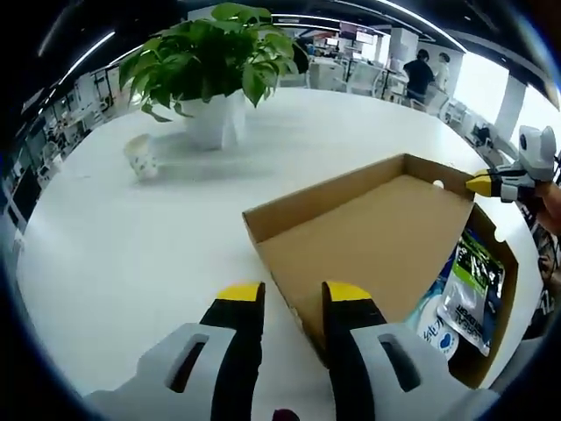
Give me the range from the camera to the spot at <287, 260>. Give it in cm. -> 15.7 cm
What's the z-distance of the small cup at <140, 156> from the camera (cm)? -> 26.5 cm
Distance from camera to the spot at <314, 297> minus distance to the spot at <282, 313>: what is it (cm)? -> -5.3 cm
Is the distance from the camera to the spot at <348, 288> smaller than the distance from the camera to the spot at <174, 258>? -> Yes
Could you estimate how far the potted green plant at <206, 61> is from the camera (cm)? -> 21.3 cm
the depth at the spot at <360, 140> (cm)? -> 43.1 cm
